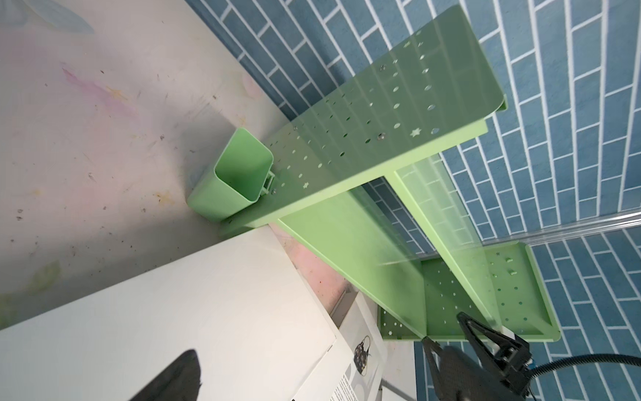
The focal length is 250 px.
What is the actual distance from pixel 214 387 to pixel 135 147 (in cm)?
28.6

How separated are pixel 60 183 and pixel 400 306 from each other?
1.783 feet

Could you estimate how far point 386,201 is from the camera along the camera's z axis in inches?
31.74

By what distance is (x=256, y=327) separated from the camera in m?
0.253

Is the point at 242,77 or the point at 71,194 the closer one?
the point at 71,194

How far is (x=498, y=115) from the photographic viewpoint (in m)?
0.547

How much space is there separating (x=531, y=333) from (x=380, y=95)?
1.679 feet

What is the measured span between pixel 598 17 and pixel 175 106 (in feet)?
2.207

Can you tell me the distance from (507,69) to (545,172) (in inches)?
12.11

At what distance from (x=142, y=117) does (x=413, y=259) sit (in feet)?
2.029

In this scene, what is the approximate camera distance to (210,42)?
486mm

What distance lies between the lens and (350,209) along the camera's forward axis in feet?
1.474

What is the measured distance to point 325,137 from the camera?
0.311 meters

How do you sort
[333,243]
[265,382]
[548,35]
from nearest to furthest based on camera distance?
[265,382] < [333,243] < [548,35]

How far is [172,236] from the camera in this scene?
320mm

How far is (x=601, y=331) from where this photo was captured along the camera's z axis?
587 mm

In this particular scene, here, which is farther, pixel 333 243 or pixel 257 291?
pixel 333 243

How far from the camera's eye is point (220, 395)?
0.203m

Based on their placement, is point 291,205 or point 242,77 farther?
point 242,77

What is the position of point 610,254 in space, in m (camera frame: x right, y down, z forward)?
(0.781, 0.134, 0.659)

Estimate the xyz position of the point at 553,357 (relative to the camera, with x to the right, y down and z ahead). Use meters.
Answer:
(0.596, 0.373, 0.609)

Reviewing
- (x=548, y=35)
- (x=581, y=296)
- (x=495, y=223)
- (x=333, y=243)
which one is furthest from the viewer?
(x=495, y=223)

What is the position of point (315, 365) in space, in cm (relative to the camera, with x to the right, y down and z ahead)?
(-0.6, 17.8, 27.5)
